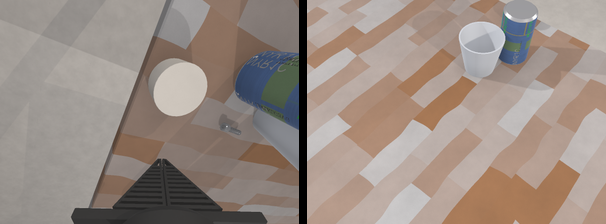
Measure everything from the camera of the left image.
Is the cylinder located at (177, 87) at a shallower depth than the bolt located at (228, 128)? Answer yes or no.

yes

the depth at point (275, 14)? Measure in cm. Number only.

15.0

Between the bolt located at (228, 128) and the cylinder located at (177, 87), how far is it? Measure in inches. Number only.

4.7

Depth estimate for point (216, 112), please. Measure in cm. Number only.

19.8

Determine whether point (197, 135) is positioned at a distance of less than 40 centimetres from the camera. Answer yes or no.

yes

